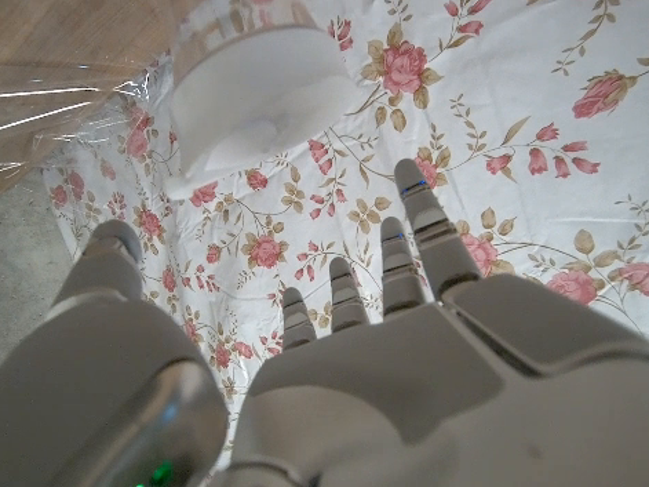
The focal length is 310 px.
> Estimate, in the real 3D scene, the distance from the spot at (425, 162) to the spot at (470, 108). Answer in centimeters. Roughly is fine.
7
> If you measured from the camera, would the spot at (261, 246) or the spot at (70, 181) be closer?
spot at (261, 246)
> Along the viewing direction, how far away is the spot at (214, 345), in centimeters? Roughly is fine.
64
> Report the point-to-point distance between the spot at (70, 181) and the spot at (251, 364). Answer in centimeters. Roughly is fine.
60
